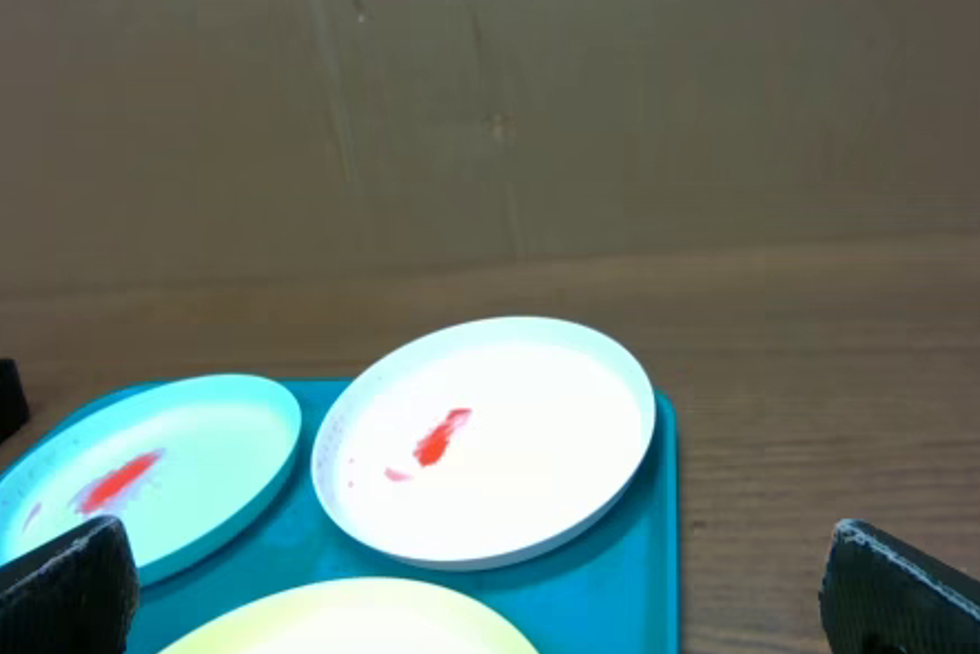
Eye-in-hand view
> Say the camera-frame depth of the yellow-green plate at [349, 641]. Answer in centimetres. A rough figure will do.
roughly 30 centimeters
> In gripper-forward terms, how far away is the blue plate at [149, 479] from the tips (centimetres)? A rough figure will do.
roughly 28 centimeters
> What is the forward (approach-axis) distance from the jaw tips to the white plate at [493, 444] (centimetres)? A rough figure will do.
roughly 26 centimeters
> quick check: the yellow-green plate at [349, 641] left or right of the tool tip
left
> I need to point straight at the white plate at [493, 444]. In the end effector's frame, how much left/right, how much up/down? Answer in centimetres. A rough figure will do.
right: 1 centimeter / down: 17 centimeters
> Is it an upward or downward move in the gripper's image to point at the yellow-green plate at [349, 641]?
down
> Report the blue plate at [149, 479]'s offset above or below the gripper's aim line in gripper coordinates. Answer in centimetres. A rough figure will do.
down: 22 centimeters
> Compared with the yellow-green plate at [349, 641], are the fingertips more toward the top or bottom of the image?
top
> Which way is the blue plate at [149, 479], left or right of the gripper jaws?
left
